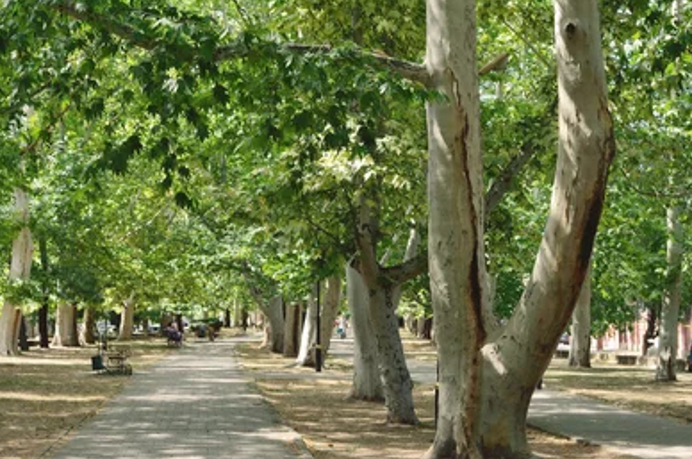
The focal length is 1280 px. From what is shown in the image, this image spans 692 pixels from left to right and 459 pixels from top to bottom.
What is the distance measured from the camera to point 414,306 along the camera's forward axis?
65.1 meters

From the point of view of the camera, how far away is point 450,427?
1341cm

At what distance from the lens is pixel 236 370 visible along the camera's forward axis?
3609cm

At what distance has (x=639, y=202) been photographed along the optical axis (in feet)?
115

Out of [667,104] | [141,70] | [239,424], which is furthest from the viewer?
[667,104]

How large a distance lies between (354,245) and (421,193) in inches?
70.7

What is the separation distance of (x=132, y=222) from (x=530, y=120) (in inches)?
1079

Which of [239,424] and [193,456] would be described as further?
[239,424]

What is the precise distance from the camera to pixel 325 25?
16905 millimetres

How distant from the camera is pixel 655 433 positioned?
63.2 feet

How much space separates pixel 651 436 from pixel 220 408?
23.3 ft

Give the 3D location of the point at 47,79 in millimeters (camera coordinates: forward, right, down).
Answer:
(11496, -2684, -1346)

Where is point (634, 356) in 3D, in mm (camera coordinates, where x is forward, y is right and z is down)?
(50584, 11288, 4968)

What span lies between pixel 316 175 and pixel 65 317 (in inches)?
1882

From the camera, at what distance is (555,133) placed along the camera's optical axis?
1665cm

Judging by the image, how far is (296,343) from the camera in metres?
48.3

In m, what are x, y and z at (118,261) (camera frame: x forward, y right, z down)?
(48.40, -8.61, 1.21)

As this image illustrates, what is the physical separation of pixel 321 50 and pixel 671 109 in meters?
14.3

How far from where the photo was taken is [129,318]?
242ft

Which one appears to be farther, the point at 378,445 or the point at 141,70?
the point at 378,445

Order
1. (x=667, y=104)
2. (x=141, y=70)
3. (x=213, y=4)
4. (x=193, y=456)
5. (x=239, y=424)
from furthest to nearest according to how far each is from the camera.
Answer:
(x=213, y=4), (x=667, y=104), (x=239, y=424), (x=193, y=456), (x=141, y=70)

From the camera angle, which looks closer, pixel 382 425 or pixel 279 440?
pixel 279 440

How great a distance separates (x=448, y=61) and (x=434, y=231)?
1705 millimetres
